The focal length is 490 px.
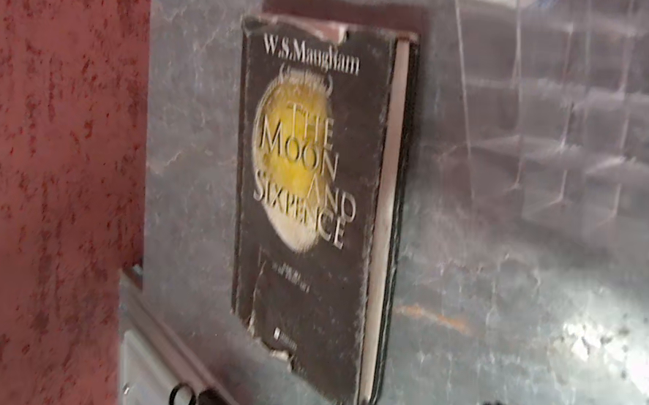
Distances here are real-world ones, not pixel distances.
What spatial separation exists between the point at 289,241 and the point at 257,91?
9.8 centimetres

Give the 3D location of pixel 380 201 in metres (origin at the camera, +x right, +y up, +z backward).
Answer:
(0.032, 0.001, -0.271)

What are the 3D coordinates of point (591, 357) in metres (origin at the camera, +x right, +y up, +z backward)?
(0.120, -0.065, -0.209)

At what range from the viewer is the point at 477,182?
0.242m

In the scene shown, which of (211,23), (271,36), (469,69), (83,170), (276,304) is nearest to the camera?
(469,69)

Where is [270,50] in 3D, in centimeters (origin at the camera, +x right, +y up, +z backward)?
(-3.3, 9.4, -33.0)

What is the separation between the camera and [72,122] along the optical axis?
1.840ft

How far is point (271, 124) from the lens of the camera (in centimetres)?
34.3

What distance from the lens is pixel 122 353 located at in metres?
0.683

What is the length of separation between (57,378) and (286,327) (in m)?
0.413

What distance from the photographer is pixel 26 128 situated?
538 mm

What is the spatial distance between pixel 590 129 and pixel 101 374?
662mm

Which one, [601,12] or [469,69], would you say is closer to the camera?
[601,12]

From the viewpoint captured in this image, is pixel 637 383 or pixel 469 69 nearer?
pixel 637 383

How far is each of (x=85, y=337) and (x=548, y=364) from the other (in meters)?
0.578

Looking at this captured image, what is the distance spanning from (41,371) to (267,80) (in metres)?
0.474

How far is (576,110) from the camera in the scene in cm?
19.5

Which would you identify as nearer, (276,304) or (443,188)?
(443,188)

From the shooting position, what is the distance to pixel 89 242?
0.618 meters

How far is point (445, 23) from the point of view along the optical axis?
242 mm

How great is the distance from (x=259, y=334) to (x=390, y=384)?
0.387 feet

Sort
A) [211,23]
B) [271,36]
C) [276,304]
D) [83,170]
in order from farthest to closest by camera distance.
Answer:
[83,170]
[211,23]
[276,304]
[271,36]

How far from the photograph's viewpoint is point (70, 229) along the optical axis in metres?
0.600
